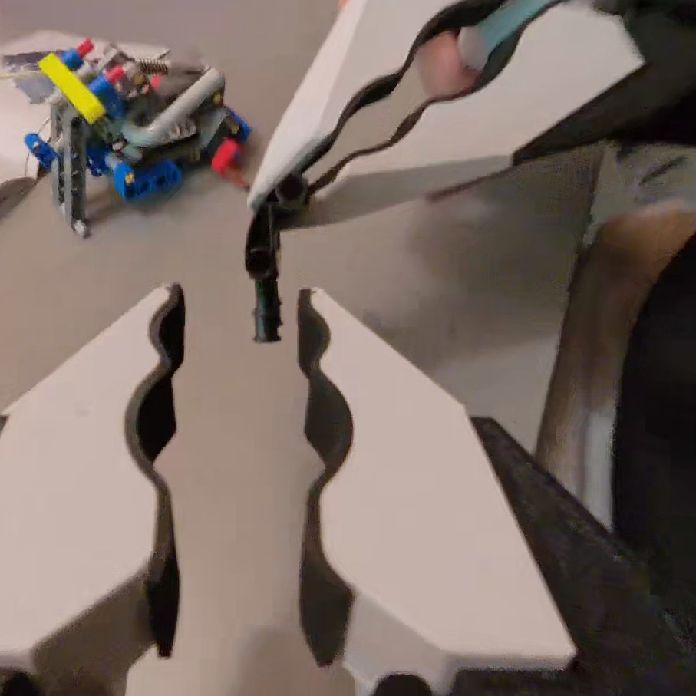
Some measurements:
[request] Now determine: pixel x=670, y=592 or the grey table at x=199, y=7, which is farther from the camera? Return JSON.
[reply] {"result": "grey table at x=199, y=7"}
[request] Find the distance between pixel x=667, y=548 and the camera. Report lengths in metres. Return JSON.
[reply] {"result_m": 0.196}
[request] Report the point-to-point distance between the grey table at x=199, y=7 and pixel x=237, y=38. Report lengths in metres. Return JSON.
[reply] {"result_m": 0.056}
[request] Could you check which is nearer to the camera, pixel x=511, y=364 or pixel x=118, y=242? Return JSON.
[reply] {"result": "pixel x=511, y=364"}
[request] Check whether the distance from the camera to pixel x=237, y=38 is below 0.19 metres. Return JSON.
[reply] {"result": false}
[request] If I'm looking through this camera, how far away is pixel x=522, y=48? Report lengths in metres. Return JSON.
[reply] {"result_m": 0.168}
[request] What's the spatial distance between pixel x=667, y=548 and pixel x=579, y=368? Report lengths in metres. Return JSON.
[reply] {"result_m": 0.072}
[request] What's the camera's distance to pixel x=579, y=368? Report lengths in metres. Return JSON.
[reply] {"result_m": 0.247}
